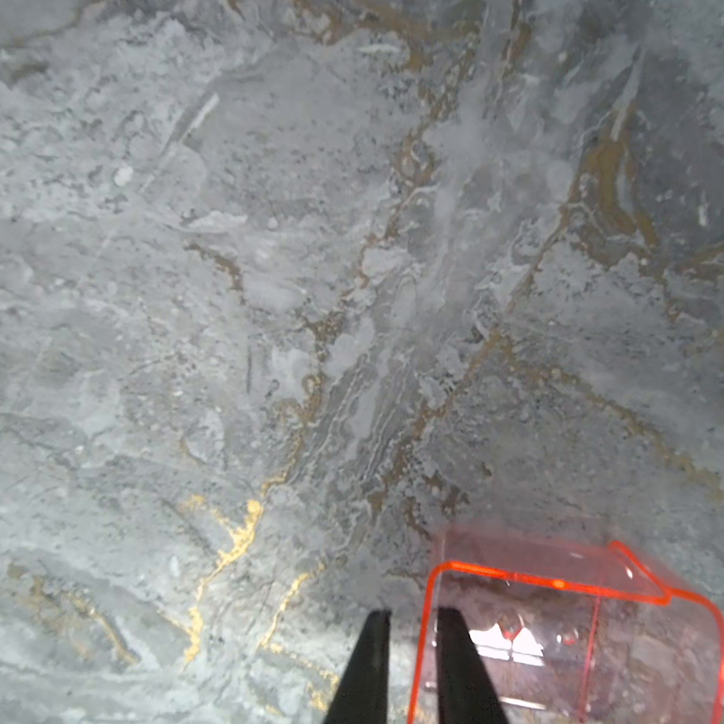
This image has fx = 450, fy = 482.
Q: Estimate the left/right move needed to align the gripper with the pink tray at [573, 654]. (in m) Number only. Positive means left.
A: -0.041
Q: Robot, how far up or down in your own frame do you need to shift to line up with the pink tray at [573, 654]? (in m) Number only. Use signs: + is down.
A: 0.028
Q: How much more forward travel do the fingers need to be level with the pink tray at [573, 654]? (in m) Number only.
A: 0.016
